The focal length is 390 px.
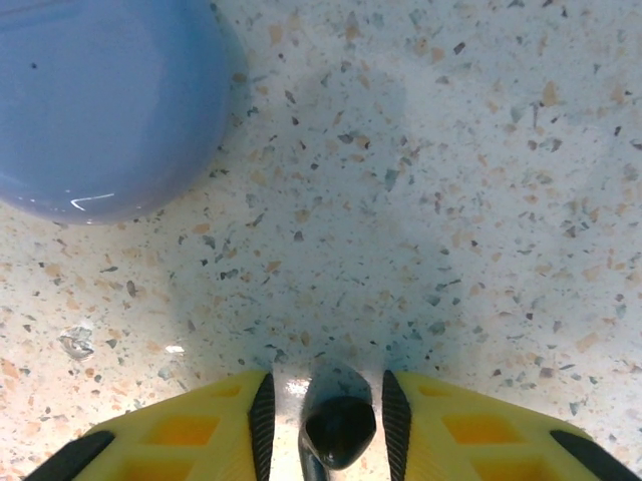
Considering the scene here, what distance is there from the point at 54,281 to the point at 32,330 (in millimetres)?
14

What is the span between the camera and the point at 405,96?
0.076 meters

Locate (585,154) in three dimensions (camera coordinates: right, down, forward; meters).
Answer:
(0.053, -0.018, 0.079)

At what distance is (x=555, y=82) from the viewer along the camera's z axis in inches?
2.96

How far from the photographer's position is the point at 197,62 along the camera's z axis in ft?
0.199

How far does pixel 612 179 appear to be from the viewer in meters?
0.080

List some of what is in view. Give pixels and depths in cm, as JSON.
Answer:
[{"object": "case", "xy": [90, 100], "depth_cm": 5.8}, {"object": "black earbud", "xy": [341, 429], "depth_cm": 8.6}, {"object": "speckled desk", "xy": [451, 200], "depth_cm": 8.1}]

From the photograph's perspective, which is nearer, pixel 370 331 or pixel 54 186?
pixel 54 186

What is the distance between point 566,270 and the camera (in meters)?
0.085

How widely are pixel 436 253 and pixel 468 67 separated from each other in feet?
0.122

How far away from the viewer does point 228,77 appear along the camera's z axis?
6.8 centimetres

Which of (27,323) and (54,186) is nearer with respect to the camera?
(54,186)

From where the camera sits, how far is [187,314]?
8.8 centimetres

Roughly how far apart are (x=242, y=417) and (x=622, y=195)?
0.087m

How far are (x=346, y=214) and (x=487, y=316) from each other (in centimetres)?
3.9

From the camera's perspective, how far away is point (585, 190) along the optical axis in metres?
0.081

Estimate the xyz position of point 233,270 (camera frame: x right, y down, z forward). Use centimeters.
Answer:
(-1.9, 0.6, 8.5)
